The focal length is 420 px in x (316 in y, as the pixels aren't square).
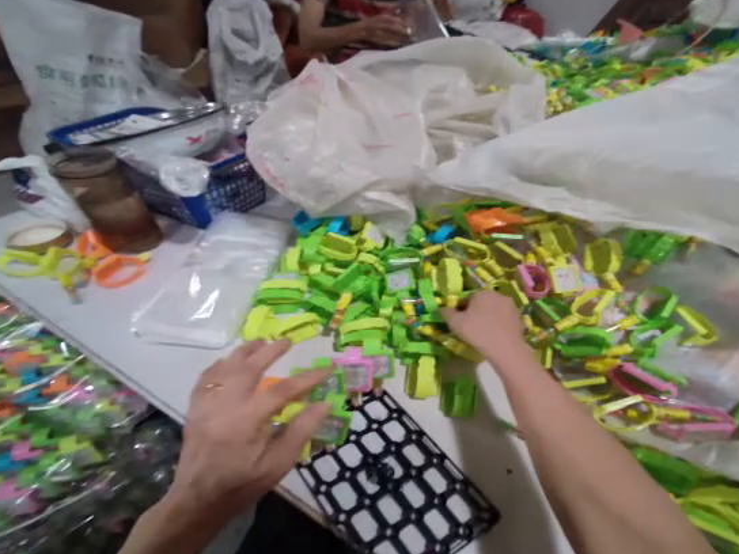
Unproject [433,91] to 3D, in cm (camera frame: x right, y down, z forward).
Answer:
(10.2, -38.4, 66.1)

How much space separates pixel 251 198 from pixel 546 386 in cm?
59.0

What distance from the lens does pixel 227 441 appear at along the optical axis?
0.837ft

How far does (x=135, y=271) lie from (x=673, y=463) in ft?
2.177

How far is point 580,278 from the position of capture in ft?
1.537

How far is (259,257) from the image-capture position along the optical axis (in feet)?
2.085

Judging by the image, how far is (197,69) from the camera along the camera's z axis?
1.716 metres

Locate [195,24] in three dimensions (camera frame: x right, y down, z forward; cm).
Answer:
(-62.6, -122.6, 164.5)

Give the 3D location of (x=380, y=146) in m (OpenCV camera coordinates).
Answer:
(0.017, -0.219, 0.542)

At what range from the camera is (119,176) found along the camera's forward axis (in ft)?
1.821

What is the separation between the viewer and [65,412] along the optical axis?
1.720 ft

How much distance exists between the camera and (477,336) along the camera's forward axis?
392mm

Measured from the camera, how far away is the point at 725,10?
1.044 meters

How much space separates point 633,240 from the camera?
1.625 ft
